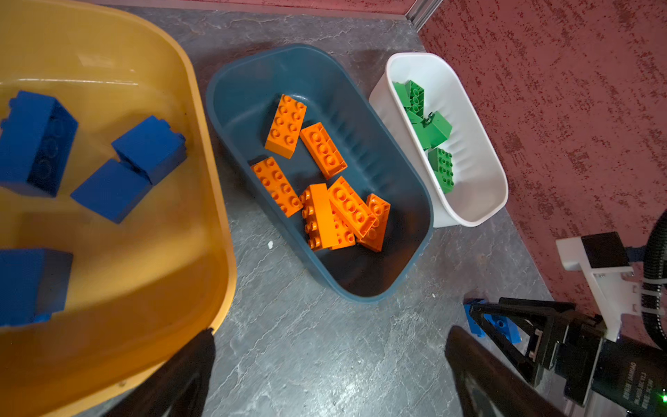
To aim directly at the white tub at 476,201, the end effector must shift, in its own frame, down.
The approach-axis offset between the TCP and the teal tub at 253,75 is 20.3cm.
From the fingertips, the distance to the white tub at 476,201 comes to 37.9cm.
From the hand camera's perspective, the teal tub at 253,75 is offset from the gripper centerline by 9.3cm up.
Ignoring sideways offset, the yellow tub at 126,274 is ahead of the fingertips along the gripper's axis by 8.7cm.
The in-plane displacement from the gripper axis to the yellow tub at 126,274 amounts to 16.3cm left and 4.2cm down.
